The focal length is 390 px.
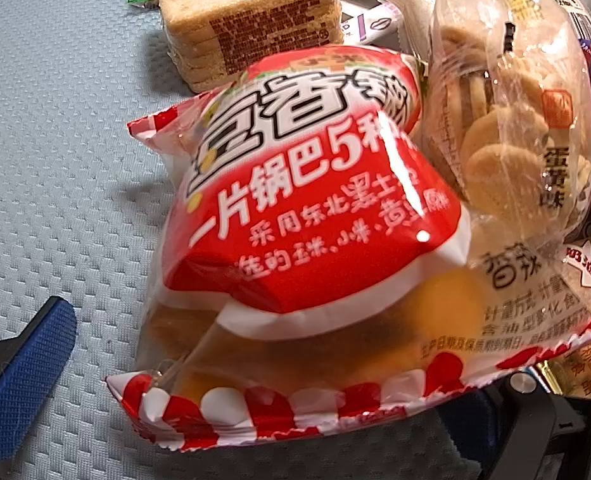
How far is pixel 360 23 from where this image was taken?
0.537ft

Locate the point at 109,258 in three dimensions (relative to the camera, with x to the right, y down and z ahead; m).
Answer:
(-0.058, 0.007, 0.113)

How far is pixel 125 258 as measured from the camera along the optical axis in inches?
4.47

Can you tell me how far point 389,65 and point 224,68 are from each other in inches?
3.73

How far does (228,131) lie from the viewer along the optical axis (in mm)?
68

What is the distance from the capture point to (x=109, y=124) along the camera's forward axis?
0.457 feet

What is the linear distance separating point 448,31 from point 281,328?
73 mm

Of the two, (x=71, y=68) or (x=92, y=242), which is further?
(x=71, y=68)

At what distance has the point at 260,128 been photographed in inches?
2.50

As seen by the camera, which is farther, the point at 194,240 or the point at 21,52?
the point at 21,52

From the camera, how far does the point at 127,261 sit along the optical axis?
113 millimetres

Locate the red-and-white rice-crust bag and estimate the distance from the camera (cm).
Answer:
(298, 216), 5.3 cm

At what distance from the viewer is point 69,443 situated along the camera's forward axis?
0.084 metres

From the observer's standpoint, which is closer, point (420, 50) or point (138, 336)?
point (138, 336)

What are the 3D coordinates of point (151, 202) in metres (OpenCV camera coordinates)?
(-0.048, -0.012, 0.125)

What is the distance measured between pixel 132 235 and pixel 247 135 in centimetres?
7.1

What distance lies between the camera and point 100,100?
14.5 cm

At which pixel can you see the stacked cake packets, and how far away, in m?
[251,7], 0.130 m

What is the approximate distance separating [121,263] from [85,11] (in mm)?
176
